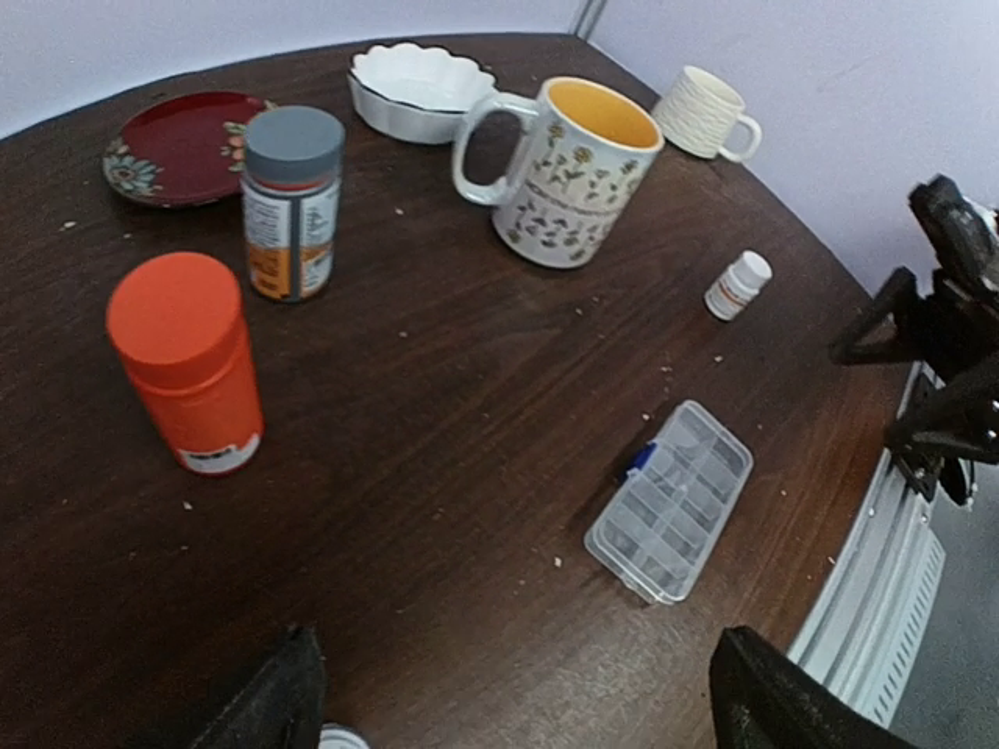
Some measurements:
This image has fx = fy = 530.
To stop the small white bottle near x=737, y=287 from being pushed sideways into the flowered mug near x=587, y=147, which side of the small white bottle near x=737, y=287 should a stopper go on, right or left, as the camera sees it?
left

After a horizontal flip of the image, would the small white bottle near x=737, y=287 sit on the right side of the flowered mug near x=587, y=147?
no

